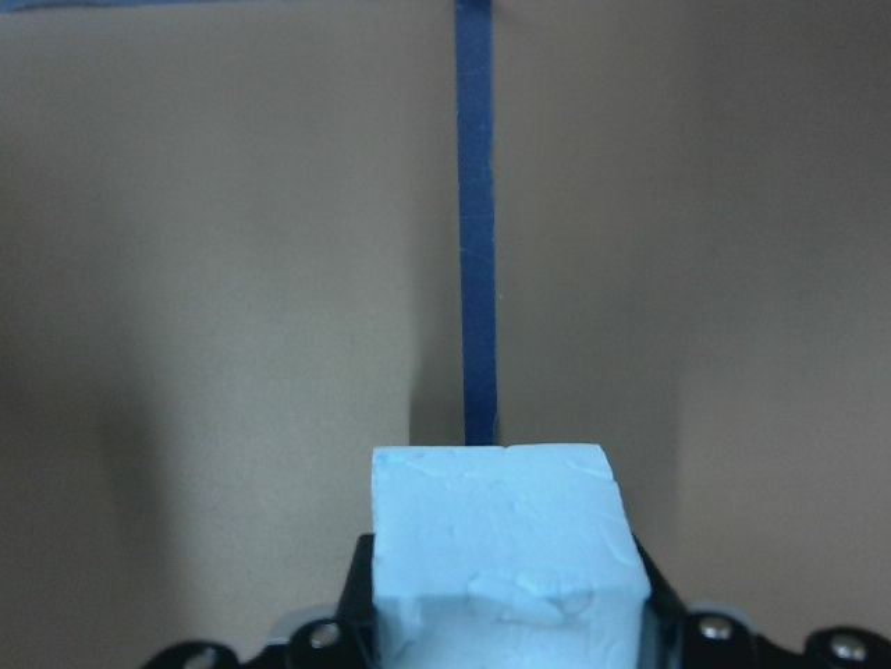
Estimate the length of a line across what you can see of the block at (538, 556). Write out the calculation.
Real size: about 5.4 cm
Edges: (375, 556), (639, 556)
Size in the image = 639 - 375 = 264 px
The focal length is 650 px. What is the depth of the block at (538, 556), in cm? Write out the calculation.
Depth = focal length * real size / size in the image = 650 * 5.4 / 264 = 13.3 cm
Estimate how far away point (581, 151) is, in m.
0.18
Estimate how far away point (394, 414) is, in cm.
19.3
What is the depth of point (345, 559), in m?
0.20
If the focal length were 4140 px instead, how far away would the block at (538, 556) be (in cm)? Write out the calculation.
Depth = focal length * real size / size in the image = 4140 * 5.4 / 264 = 84.7 cm
